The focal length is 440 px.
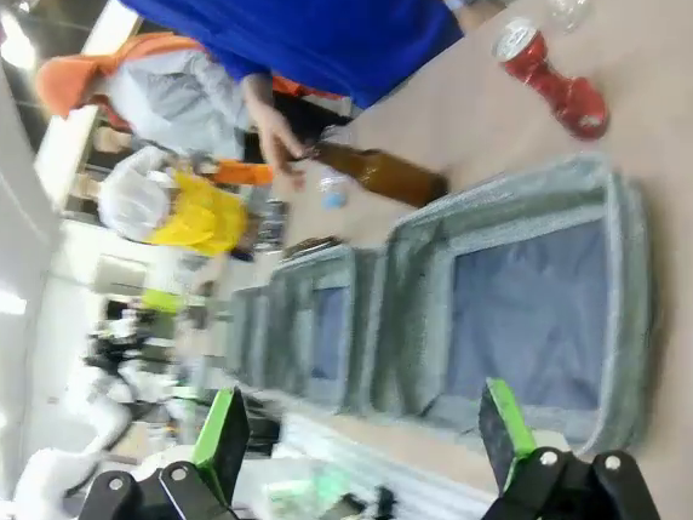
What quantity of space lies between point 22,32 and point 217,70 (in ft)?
8.91

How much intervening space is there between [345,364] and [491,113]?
36.1 centimetres

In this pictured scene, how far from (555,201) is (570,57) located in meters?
0.19

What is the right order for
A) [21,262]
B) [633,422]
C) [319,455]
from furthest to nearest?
[21,262]
[319,455]
[633,422]

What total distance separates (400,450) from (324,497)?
507mm

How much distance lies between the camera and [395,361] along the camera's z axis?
49.4cm

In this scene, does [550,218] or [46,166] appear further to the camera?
[46,166]

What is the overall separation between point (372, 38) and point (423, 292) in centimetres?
44.1

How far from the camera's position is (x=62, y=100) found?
3.751 ft

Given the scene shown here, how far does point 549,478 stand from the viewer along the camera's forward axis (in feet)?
0.28

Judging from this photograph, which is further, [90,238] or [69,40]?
[90,238]

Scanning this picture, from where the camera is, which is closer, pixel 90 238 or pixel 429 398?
pixel 429 398

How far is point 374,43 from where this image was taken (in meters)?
0.68

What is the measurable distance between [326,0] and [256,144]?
36.65 inches

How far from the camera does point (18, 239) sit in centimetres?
372.5

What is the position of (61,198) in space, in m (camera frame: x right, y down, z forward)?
(-3.771, -0.852, 4.939)

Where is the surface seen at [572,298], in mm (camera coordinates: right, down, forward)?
(200, 33, 353)

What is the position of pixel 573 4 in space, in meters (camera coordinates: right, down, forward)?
(0.264, -0.304, 0.407)

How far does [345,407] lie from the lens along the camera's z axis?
0.51 meters

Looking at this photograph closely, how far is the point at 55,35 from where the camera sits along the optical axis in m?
2.93

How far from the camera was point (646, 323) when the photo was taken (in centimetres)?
25.6

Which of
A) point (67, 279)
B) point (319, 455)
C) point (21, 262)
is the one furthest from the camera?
point (67, 279)

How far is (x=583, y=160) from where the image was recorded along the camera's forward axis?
0.970 feet
